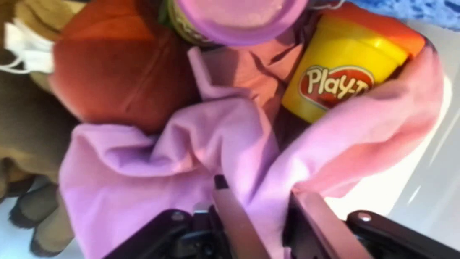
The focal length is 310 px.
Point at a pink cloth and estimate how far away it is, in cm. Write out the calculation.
Position in the image: (134, 175)
Edges: (64, 159), (407, 153)
Apparent span = sqrt((407 - 64)^2 + (159 - 153)^2) = 343 px
True span: about 16.4 cm
Distance = focal length * true span / apparent span = 310 * 16.4 / 343 = 14.8 cm
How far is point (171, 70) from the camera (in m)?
0.152
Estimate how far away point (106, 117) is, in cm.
15.0
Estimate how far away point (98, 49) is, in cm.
14.2
